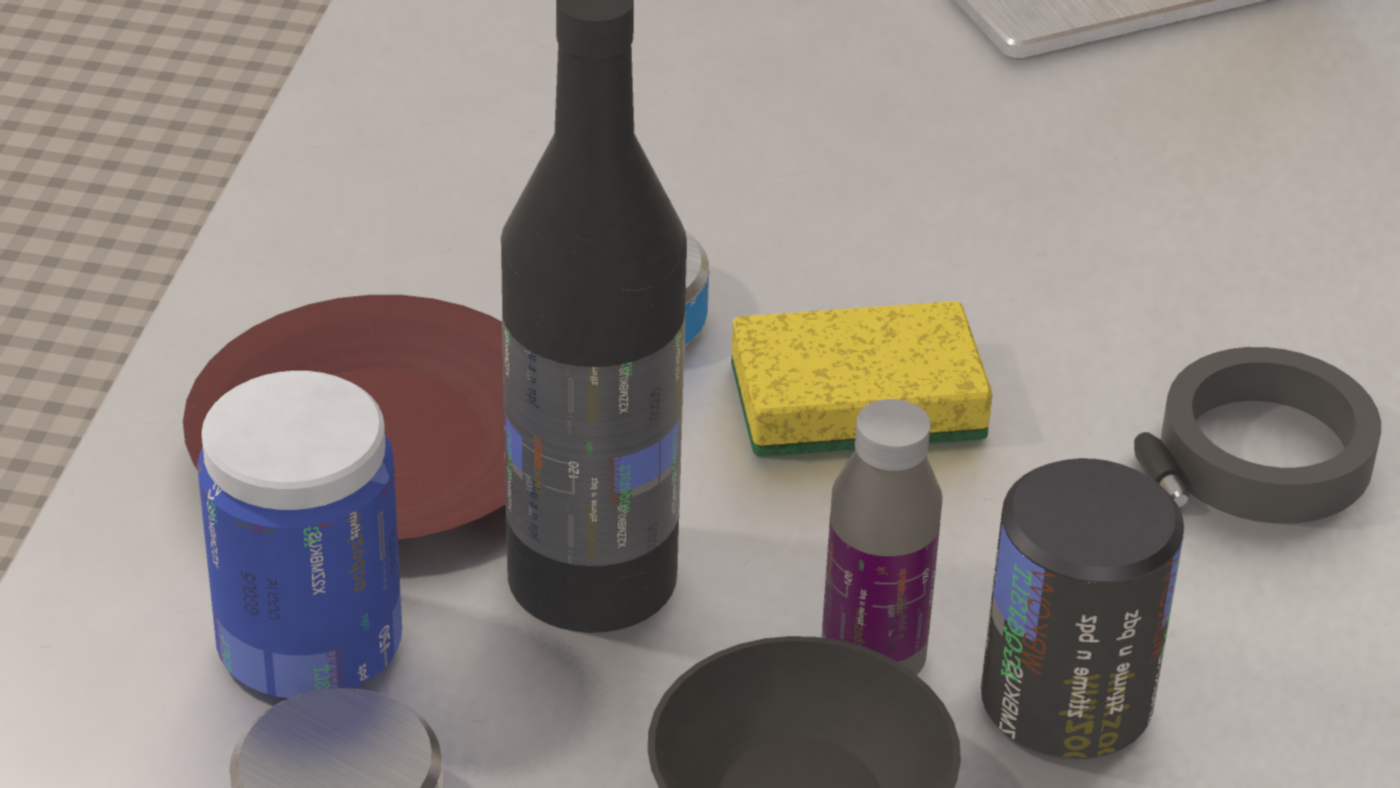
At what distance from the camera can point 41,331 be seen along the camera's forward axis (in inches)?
111.14

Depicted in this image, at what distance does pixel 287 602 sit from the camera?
1262 millimetres

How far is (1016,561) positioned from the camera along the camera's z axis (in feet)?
4.06

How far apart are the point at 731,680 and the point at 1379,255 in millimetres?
476

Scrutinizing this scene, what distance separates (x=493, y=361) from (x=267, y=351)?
0.11 metres

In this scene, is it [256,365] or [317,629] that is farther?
[256,365]

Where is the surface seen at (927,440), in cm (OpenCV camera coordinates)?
(9.3, 1.9, 125.2)

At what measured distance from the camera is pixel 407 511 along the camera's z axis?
1387 mm

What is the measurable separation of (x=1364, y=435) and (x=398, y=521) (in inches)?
17.56

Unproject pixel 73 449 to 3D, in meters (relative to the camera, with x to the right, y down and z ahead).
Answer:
(-0.550, 0.049, 2.698)

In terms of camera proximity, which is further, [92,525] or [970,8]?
[970,8]

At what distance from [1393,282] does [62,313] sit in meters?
1.60

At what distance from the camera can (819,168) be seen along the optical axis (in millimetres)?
1613

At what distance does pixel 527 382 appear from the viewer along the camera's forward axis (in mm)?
1264

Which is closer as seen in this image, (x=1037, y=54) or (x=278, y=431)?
(x=278, y=431)

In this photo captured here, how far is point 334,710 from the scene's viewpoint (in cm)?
125.3

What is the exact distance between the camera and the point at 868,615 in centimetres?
129.2
